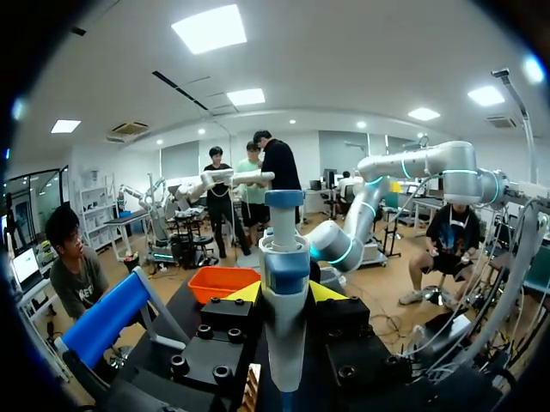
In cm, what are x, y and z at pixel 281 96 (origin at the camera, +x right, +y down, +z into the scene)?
(-3.9, -213.4, 279.1)

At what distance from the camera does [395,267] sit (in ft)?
6.804

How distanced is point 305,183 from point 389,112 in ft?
10.299

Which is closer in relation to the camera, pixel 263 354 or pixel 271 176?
pixel 263 354

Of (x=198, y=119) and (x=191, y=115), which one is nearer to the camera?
(x=191, y=115)

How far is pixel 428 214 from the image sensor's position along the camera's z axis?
12.960ft

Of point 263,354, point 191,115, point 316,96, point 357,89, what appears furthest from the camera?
point 191,115

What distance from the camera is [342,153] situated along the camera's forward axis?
5254 millimetres

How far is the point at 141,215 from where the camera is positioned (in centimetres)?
256.4

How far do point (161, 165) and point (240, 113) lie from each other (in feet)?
12.657

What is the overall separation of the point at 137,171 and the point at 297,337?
6.231 metres

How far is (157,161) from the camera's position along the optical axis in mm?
5170

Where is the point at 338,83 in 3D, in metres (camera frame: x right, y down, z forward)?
(0.852, -2.054, 2.218)

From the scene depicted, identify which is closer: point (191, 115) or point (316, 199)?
point (191, 115)

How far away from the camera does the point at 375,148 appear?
5.125 m

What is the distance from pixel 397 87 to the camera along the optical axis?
1.964 m

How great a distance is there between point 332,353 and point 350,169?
588.0 cm

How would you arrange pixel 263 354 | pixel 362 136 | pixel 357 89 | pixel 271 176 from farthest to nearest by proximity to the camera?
pixel 362 136 → pixel 357 89 → pixel 271 176 → pixel 263 354

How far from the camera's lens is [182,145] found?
506.7 centimetres

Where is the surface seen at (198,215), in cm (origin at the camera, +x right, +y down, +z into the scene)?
(-111.5, 1.3, 220.1)

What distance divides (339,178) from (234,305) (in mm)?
5444

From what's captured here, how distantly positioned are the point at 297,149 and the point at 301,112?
169.7cm

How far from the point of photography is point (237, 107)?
3.136 m
